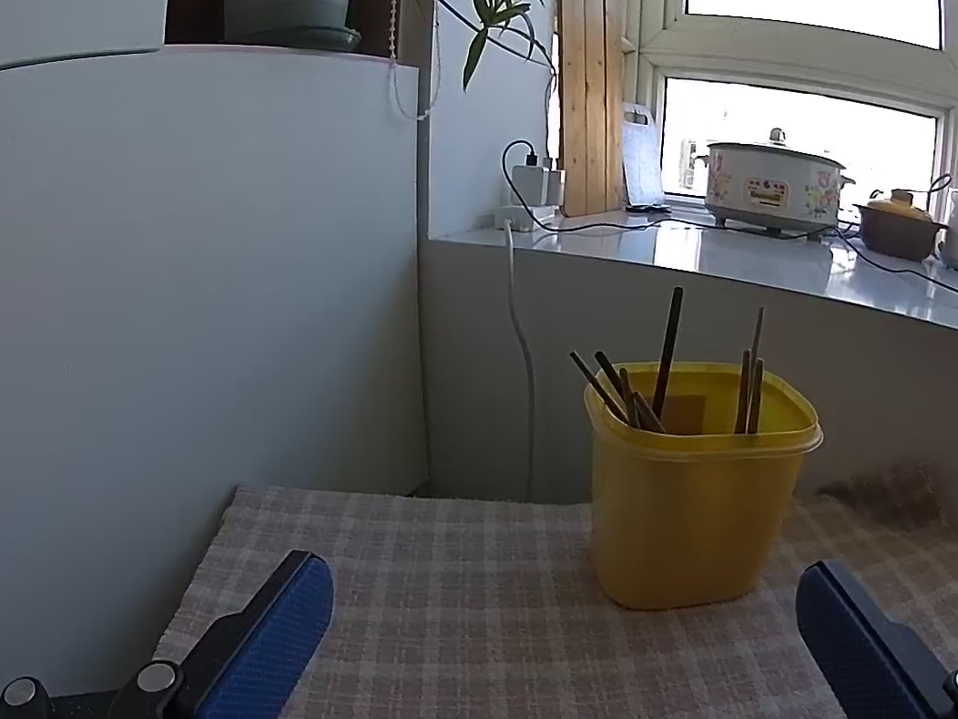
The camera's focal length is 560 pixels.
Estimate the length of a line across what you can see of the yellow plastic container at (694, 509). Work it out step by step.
True size ~ 12.6 cm
Edges: (593, 489), (796, 480)
Size in the image = sqrt((796 - 593)**2 + (489 - 480)**2) = 203 px
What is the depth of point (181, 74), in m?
0.29
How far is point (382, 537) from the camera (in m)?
0.41
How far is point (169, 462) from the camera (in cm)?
36.7
